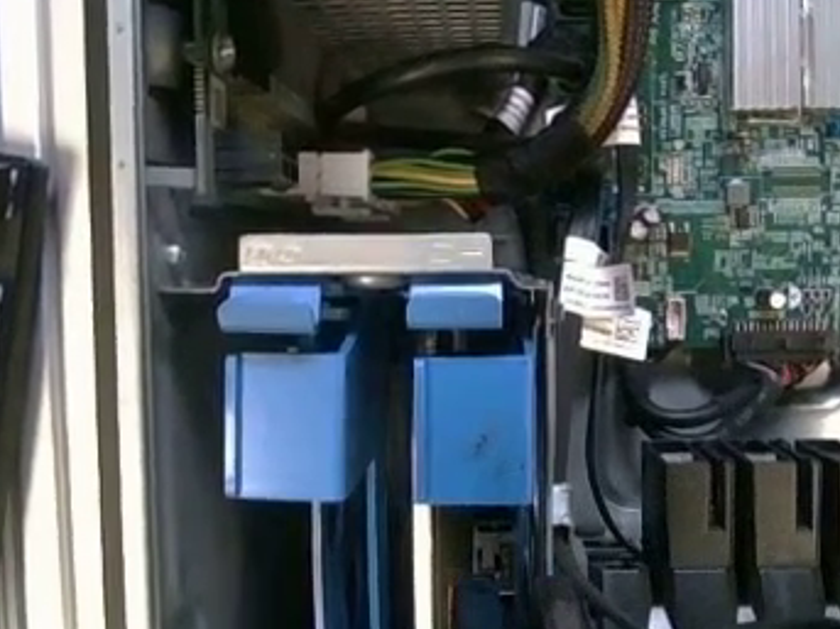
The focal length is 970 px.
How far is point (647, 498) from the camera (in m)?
0.253
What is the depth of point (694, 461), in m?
0.235
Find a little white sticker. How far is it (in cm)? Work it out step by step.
Pixel: (608, 336)
Edge pixels: (585, 326), (647, 336)
Size in pixels = sqrt((647 - 585)**2 + (336 - 326)**2) = 63 px
True size ~ 1.7 cm
Distance from the camera = focal length * true size / size in pixels = 970 * 1.7 / 63 = 26.2 cm
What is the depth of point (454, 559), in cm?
17.6
